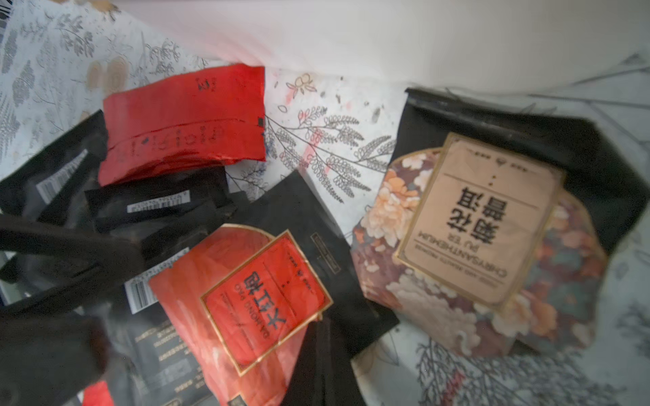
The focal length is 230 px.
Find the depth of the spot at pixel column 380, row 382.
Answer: Roughly 9.5cm
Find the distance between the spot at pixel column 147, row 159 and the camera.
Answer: Roughly 12.0cm
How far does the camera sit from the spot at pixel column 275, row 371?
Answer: Roughly 10.1cm
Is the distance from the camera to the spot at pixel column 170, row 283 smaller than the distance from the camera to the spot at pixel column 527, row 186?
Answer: No
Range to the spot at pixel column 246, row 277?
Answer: Roughly 10.7cm
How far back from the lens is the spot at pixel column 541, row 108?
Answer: Roughly 8.0cm
